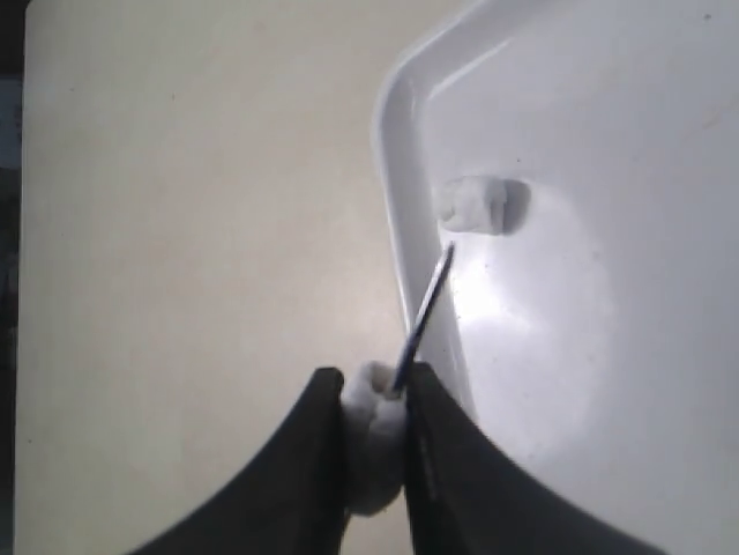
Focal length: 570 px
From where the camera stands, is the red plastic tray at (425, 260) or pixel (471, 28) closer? No red plastic tray in view, so I can't say.
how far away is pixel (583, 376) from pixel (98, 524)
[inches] 17.9 in
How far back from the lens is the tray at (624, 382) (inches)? 6.6 in
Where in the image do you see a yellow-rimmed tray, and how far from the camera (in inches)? No yellow-rimmed tray in view, so I can't say.
